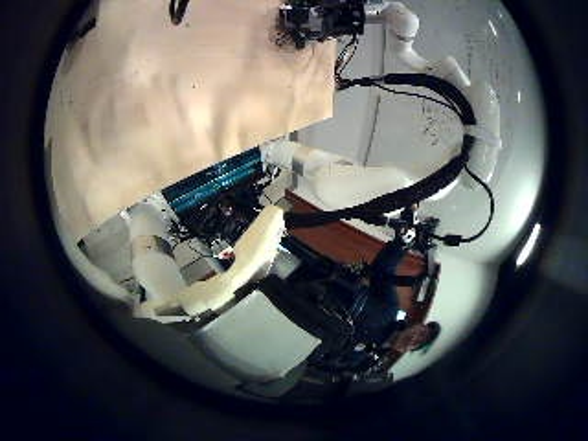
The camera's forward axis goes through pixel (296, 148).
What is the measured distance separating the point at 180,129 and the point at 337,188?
347 mm

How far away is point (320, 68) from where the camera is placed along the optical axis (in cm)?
53.6

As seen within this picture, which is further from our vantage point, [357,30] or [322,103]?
[322,103]

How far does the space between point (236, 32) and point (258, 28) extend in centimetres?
6.7

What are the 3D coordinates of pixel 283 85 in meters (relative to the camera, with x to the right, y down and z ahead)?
(-0.038, -0.199, 0.413)

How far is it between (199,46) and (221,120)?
169 mm

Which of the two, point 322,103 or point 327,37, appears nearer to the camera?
point 327,37

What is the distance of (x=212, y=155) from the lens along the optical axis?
0.30 m

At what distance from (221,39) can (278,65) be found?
18.0 centimetres

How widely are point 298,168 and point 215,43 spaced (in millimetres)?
378

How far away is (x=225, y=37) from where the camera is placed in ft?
0.75

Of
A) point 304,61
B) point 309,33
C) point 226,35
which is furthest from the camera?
point 304,61

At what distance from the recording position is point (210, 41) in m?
0.21

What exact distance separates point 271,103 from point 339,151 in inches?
42.76

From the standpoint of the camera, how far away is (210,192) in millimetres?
369

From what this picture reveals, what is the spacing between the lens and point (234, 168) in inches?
16.29

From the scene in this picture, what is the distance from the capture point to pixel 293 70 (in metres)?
0.42

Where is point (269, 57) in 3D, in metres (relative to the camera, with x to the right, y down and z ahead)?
(-0.074, -0.251, 0.337)

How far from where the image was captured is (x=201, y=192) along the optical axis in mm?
344

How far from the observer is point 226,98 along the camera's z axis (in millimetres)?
289

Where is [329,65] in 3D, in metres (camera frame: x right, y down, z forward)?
(0.158, -0.393, 0.582)

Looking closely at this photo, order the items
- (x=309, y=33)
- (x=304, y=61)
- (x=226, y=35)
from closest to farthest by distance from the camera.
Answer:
(x=226, y=35)
(x=309, y=33)
(x=304, y=61)
